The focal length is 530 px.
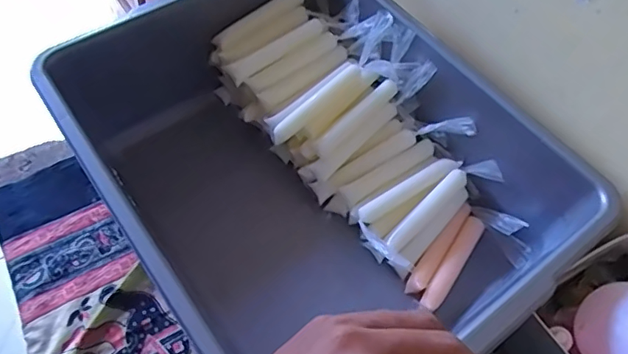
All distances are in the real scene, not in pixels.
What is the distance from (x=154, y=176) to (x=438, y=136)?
28.9cm

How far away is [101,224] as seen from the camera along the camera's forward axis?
0.483m

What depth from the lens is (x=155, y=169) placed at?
1.801 feet

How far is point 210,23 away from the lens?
0.517m

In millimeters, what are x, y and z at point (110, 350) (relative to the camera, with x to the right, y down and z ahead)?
(-163, 138, 426)

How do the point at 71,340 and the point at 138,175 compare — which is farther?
the point at 138,175

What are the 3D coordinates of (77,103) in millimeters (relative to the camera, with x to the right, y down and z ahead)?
(-212, -66, 474)

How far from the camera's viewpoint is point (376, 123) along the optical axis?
49.3 cm

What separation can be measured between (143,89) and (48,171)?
0.396 ft

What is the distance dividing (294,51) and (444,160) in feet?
0.577

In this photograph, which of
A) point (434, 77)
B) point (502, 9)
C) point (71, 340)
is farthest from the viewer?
point (502, 9)

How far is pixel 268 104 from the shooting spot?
1.611ft

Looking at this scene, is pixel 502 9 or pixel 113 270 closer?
pixel 113 270

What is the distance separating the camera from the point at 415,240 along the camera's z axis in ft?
1.516

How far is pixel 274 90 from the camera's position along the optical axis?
0.494 meters

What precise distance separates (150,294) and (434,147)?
28.6cm

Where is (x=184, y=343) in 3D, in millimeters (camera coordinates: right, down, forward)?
(-105, 134, 432)

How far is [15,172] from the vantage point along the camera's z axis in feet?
1.675

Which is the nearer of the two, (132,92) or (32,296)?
(32,296)

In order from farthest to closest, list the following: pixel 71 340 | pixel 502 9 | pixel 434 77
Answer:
pixel 502 9
pixel 434 77
pixel 71 340

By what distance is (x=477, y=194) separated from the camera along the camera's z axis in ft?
1.602

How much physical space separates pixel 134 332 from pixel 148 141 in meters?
0.195

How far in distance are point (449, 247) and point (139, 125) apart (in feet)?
1.057
